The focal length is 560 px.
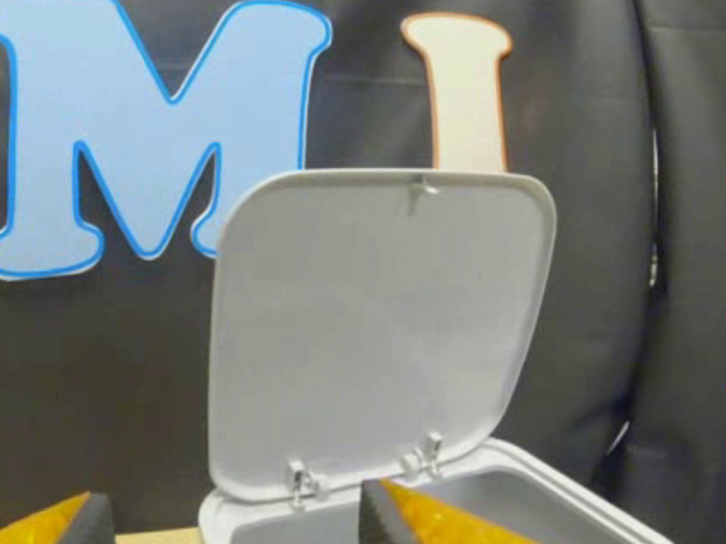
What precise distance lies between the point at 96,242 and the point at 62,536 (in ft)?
1.523

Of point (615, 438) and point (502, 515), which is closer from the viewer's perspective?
point (502, 515)

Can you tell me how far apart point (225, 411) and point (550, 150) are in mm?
720

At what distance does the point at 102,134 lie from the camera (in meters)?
0.490

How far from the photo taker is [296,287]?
10.06 inches

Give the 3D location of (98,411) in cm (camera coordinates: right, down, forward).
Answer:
(-28.5, 18.1, 54.1)

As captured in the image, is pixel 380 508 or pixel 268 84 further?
pixel 268 84

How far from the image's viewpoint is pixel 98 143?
490 millimetres

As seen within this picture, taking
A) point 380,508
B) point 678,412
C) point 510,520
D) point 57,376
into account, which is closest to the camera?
point 380,508

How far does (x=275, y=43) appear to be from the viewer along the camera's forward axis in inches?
22.38

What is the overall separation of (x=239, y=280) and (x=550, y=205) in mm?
195

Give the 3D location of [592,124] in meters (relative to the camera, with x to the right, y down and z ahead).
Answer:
(0.394, -0.264, 0.828)

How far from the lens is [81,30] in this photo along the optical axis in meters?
0.456

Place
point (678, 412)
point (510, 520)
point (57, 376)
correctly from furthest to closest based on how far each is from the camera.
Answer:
point (678, 412), point (57, 376), point (510, 520)

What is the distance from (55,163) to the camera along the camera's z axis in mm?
471

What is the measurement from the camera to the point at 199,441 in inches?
24.08

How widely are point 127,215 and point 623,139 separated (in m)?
0.791

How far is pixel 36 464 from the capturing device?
1.680 feet

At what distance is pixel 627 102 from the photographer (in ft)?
2.742

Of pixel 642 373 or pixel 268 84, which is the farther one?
pixel 642 373

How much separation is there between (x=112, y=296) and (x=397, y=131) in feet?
1.343

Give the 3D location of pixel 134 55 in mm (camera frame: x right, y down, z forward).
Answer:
(-226, -257, 491)

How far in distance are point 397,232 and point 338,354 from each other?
0.251 feet
